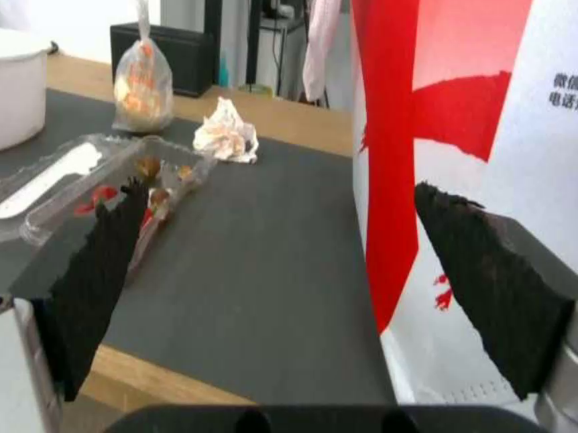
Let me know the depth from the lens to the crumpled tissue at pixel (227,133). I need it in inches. 19.1 inches
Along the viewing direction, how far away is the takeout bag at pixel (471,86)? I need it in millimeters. 162 millimeters
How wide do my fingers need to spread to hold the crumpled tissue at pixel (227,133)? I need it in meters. 0.086 meters
